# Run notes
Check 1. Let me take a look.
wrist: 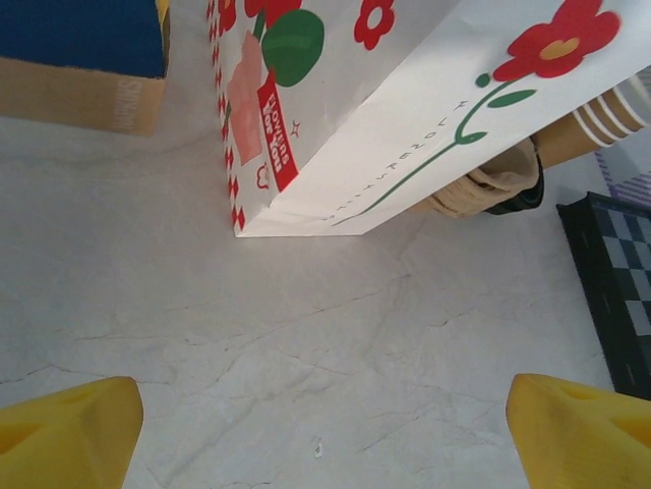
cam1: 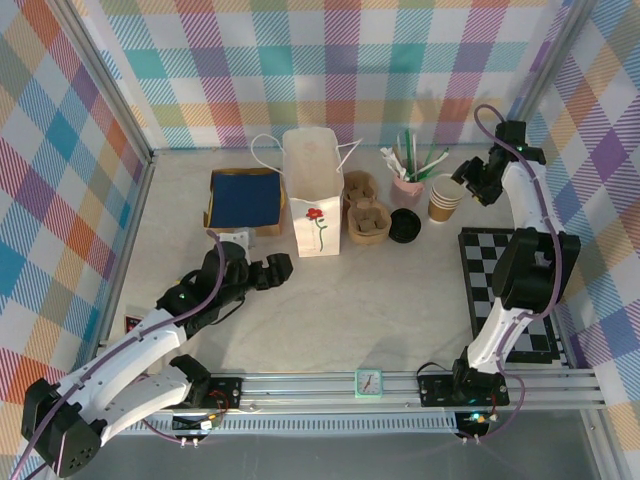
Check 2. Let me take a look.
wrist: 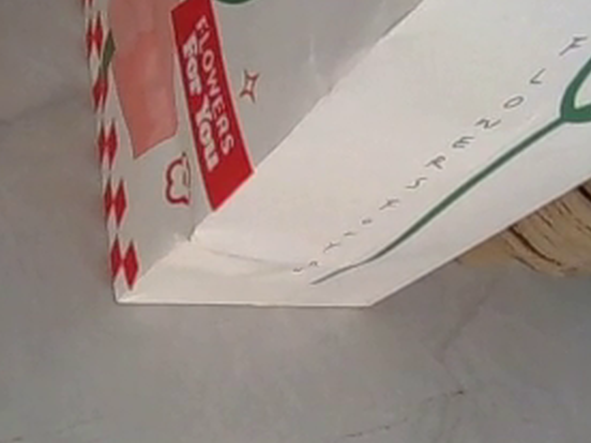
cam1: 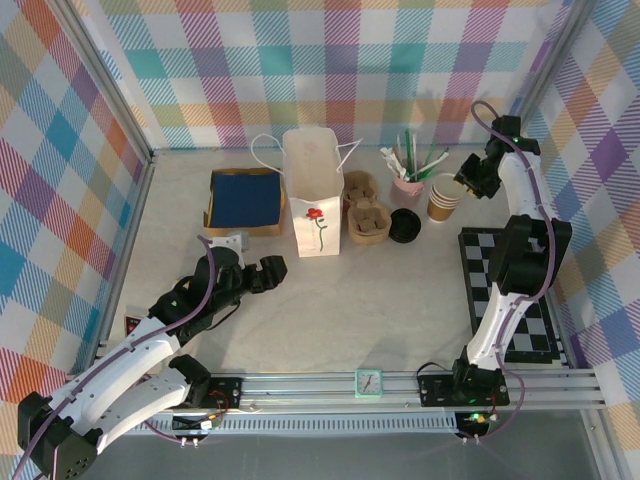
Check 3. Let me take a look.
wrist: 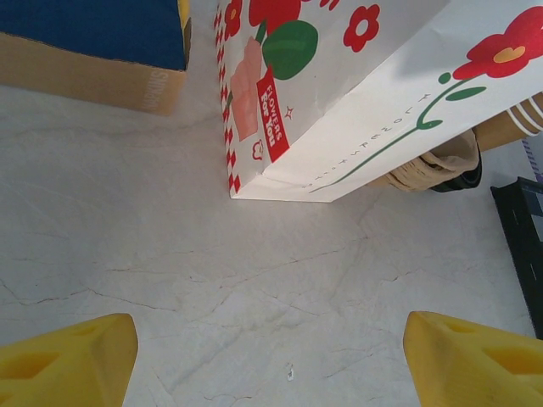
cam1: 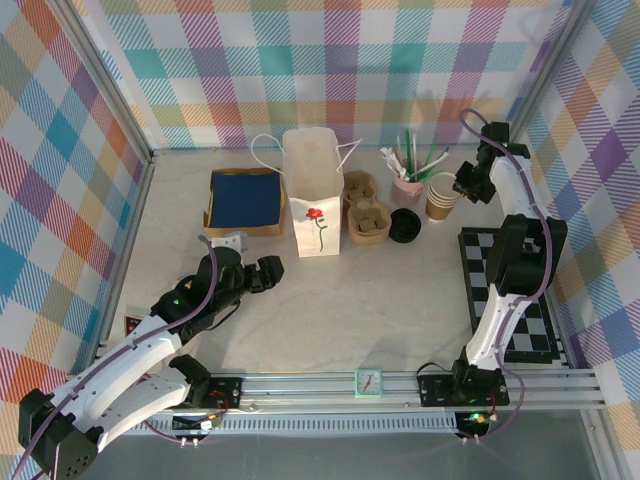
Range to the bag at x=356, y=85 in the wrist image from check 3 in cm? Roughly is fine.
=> roughly 16 cm
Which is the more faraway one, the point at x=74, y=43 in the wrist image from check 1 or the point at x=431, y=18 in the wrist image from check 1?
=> the point at x=74, y=43 in the wrist image from check 1
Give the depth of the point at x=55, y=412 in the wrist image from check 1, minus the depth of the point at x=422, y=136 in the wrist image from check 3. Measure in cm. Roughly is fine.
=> -14 cm
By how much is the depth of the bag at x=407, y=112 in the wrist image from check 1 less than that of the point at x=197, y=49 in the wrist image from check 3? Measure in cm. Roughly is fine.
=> 16 cm
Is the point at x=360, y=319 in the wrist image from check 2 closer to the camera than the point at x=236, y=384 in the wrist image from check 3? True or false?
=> false
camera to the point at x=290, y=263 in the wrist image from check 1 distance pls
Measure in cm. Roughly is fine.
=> roughly 29 cm
